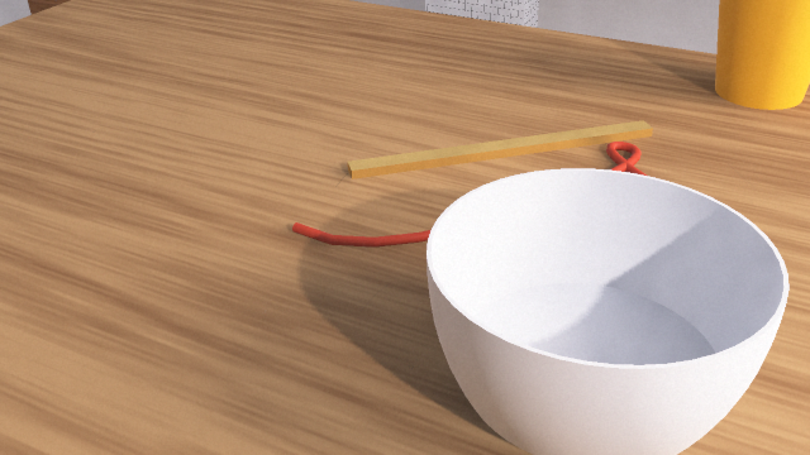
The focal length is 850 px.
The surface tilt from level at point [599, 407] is 83 degrees.
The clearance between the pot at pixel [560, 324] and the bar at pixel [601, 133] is 0.135 meters.
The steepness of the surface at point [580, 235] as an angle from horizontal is 77 degrees.
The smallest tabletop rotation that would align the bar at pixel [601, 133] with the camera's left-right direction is 15 degrees.
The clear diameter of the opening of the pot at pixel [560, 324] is 0.130 meters.
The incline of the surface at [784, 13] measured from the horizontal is 83 degrees.
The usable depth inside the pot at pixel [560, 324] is 0.055 meters.
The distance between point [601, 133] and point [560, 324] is 0.204 meters.
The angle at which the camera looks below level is 32 degrees.
